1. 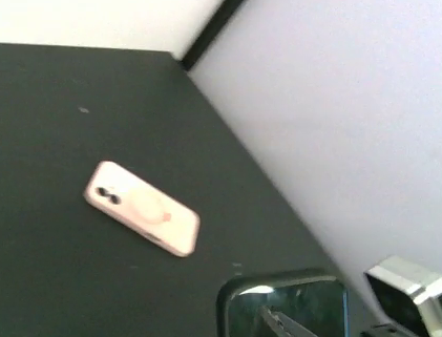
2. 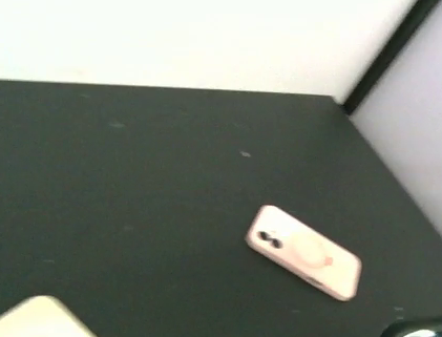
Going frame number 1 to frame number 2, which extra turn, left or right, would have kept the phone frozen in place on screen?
Right
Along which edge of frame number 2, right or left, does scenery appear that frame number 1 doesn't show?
Left
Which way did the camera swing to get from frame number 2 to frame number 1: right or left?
Right
